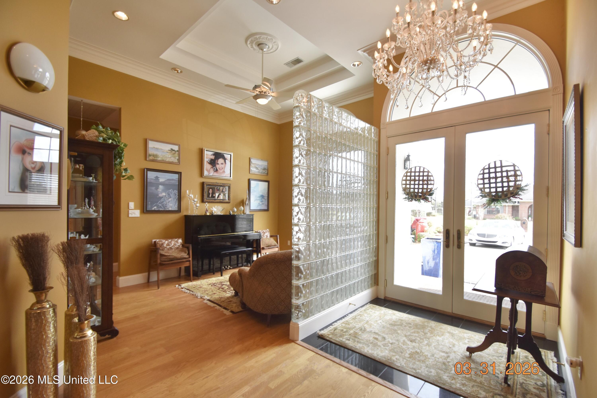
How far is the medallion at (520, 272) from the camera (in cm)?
200.9
